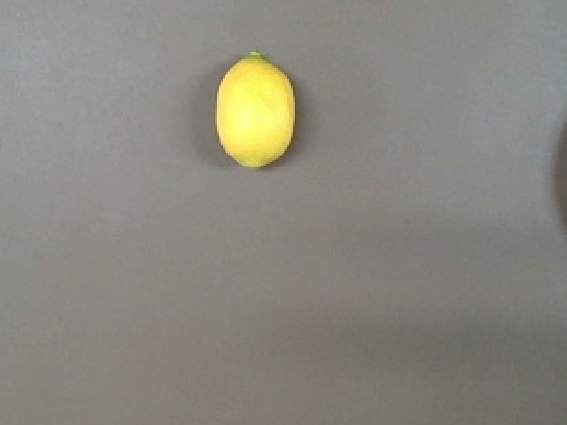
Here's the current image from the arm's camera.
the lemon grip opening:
0.059 m
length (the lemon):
0.092 m
